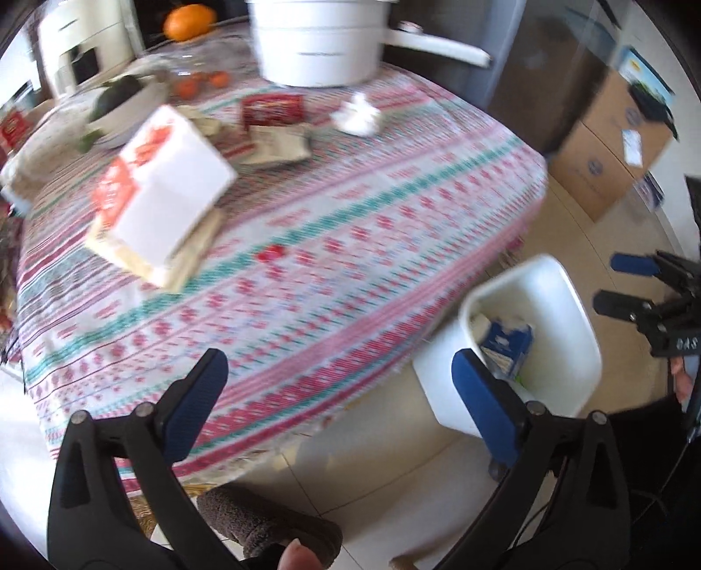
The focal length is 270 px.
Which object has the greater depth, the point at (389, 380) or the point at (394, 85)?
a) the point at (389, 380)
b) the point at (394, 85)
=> a
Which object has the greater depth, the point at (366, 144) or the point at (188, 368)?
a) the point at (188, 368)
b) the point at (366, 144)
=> b
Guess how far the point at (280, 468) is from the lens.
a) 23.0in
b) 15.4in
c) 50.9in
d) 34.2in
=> b
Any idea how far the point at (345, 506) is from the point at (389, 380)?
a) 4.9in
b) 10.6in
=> b
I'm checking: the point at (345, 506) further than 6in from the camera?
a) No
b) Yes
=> b
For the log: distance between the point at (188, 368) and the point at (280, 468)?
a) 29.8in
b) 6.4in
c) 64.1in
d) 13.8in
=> d
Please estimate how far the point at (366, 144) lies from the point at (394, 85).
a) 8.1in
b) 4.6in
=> a
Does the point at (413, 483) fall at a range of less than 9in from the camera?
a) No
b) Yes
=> a
